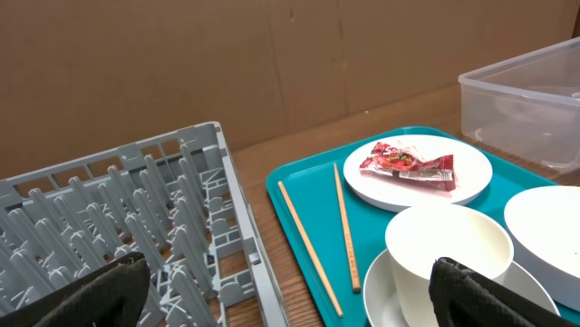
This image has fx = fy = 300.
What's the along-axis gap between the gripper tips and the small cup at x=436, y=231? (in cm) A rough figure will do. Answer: 11
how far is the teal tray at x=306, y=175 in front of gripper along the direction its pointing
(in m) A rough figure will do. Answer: 0.35
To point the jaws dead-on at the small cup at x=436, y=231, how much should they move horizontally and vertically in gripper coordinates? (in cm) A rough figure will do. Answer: right: 11, down: 7
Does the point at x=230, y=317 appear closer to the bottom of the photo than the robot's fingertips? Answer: yes
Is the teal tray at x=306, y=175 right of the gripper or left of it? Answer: right
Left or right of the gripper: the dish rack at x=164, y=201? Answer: left
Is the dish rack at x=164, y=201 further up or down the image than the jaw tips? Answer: up
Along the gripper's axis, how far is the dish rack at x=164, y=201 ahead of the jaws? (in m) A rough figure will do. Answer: 0.31
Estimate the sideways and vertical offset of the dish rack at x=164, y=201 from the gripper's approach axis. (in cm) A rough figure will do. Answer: left: 19, down: 18
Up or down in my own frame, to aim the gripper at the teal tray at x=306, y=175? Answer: down
